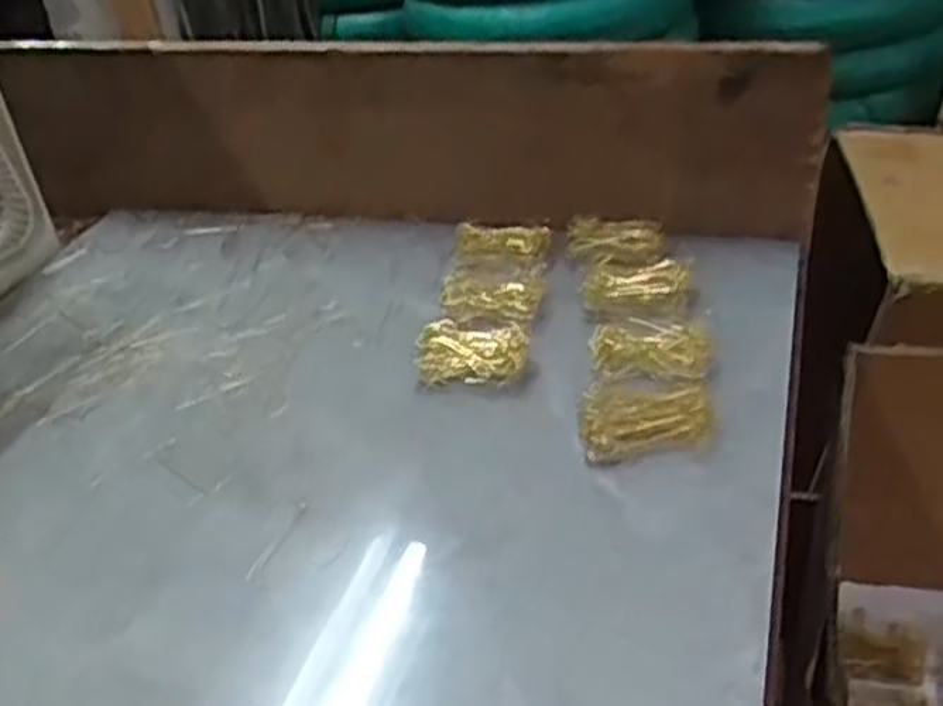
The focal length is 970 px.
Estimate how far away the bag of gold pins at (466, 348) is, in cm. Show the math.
Endpoints: (417, 350), (529, 350)
Real size ≈ 7.1 cm
Apparent size = 529 - 417 = 112 px
Distance from the camera = focal length · real size / apparent size = 970 · 7.1 / 112 = 61.5 cm
